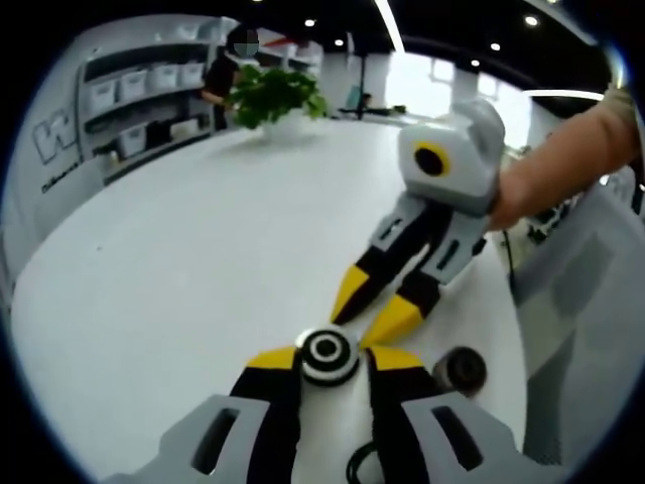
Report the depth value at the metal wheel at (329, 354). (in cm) 12.2 centimeters
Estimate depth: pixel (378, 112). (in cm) 311.0 centimeters
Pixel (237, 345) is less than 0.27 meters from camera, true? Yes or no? yes
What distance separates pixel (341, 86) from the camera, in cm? 383.7 centimeters
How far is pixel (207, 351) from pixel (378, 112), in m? 3.956 meters
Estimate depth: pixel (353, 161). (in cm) 50.4 centimeters
